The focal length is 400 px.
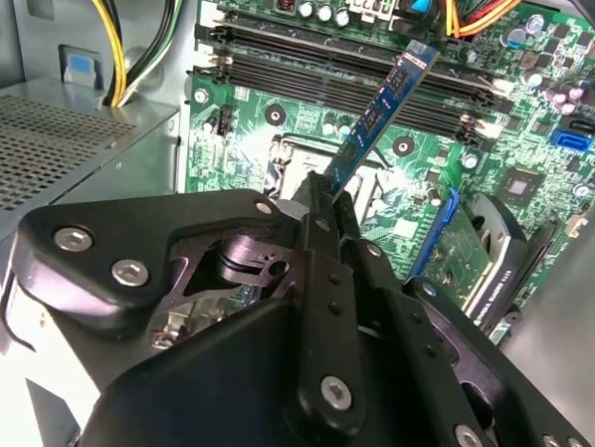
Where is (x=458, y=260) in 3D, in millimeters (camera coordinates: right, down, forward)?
(84, 19, 206)

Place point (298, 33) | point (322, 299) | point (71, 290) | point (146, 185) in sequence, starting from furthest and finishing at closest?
point (146, 185) → point (298, 33) → point (322, 299) → point (71, 290)

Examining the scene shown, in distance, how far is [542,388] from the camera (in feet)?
0.81

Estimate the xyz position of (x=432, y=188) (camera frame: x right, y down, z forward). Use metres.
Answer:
(0.081, -0.021, 0.237)

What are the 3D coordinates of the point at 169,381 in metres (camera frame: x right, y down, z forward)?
(-0.020, 0.025, 0.061)

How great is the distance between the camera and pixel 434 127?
21.5cm

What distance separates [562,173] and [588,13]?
12.0cm

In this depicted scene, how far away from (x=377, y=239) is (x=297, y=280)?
0.17 meters

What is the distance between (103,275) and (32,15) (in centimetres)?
23.1

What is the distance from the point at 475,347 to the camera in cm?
10.4

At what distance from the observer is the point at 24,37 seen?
0.748ft

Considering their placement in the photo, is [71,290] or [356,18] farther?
[356,18]

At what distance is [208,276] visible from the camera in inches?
4.38

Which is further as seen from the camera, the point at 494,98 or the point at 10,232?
the point at 494,98

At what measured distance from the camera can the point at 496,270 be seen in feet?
0.58

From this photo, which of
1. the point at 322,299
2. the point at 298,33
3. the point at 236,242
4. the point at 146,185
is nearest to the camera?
the point at 322,299

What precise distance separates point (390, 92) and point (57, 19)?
0.20 meters

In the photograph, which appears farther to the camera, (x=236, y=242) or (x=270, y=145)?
(x=270, y=145)

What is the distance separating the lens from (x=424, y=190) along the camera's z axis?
0.24 m

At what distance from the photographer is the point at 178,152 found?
0.25 m

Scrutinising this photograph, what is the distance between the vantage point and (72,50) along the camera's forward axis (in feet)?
0.75

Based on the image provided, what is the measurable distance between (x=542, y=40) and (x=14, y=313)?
0.23 m

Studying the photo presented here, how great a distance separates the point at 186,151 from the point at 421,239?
0.16 meters
